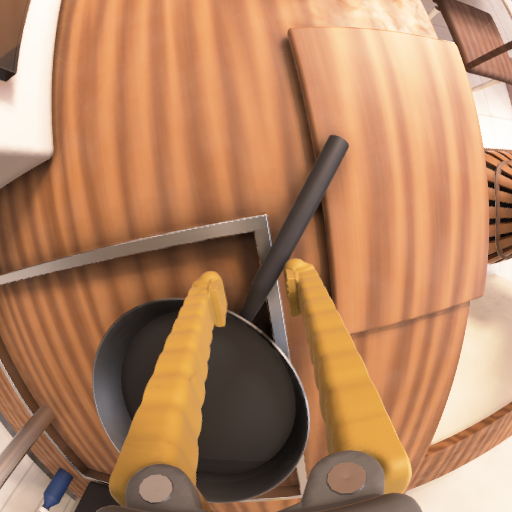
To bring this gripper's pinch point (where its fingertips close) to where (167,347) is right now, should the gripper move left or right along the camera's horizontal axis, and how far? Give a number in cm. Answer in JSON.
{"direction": "left", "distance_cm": 4.4}

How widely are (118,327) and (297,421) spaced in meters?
0.229

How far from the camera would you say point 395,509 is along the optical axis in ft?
0.083

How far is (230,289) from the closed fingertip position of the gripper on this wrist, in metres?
0.064

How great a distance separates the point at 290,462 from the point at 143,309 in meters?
0.233

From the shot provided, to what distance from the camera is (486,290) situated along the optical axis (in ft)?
3.472

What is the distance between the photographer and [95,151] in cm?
25.4

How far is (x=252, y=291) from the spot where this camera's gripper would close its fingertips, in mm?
3

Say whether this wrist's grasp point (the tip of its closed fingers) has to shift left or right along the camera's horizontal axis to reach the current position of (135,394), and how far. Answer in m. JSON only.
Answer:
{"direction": "left", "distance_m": 0.160}

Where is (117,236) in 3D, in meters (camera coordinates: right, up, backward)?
(-0.164, 0.023, -0.278)

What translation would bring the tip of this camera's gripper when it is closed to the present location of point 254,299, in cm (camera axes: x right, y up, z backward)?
(0.0, -1.0, 0.0)

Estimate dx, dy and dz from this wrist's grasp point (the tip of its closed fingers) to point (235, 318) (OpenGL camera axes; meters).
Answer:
(-0.020, -0.034, -0.027)

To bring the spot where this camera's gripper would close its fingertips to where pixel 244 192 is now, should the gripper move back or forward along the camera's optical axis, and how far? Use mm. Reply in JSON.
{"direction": "forward", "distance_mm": 32}

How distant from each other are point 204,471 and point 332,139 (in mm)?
421

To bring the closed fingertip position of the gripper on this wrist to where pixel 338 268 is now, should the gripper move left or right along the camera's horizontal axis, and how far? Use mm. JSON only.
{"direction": "right", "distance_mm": 88}

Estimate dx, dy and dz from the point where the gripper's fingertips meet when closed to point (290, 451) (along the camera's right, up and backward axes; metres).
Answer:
(0.039, -0.187, 0.001)

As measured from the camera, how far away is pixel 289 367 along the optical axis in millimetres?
227

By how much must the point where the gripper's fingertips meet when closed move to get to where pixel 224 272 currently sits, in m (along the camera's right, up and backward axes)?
(-0.034, 0.011, -0.053)

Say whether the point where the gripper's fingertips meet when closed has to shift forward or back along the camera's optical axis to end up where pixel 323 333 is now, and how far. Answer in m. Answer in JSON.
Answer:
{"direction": "back", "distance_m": 0.117}

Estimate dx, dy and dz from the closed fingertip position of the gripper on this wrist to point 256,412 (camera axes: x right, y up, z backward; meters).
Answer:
(0.002, -0.152, -0.033)
